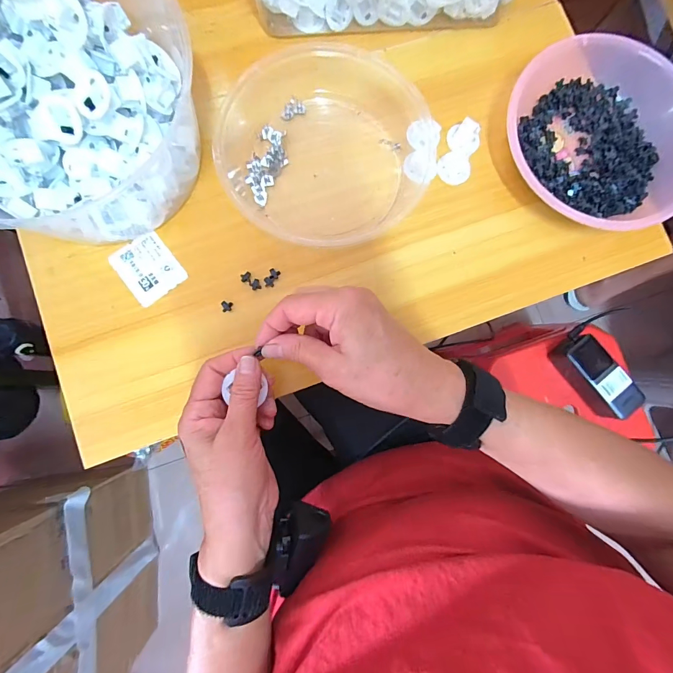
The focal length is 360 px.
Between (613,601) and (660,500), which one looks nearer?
(613,601)

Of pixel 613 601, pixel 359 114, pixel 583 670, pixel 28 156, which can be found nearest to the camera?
pixel 583 670

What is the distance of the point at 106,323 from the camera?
323 millimetres

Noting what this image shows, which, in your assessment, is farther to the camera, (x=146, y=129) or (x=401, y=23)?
(x=401, y=23)

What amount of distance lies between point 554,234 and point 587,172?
72 mm

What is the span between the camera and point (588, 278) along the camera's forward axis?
1.216 ft

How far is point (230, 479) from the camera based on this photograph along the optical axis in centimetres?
23.0

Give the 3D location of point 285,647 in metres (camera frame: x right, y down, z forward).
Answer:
(-0.035, 0.213, 0.246)

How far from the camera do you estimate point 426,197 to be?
0.354 m

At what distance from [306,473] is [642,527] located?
0.329m

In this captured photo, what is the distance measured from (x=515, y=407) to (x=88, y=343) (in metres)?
0.347

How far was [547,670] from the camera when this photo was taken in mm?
169

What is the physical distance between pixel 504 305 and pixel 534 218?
0.093m

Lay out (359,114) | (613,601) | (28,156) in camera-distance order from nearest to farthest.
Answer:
(613,601)
(28,156)
(359,114)

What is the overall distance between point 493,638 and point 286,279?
0.958ft

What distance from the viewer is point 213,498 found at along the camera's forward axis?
0.751 ft

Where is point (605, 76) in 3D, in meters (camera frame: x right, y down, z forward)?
(0.278, -0.269, 0.370)

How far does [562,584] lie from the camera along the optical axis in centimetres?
20.1

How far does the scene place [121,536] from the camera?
687mm

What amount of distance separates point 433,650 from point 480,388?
0.487 feet

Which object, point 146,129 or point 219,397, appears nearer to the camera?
point 219,397

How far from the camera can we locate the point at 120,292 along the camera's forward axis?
0.329 meters

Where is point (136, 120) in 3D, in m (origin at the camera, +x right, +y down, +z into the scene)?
(-0.163, -0.176, 0.293)
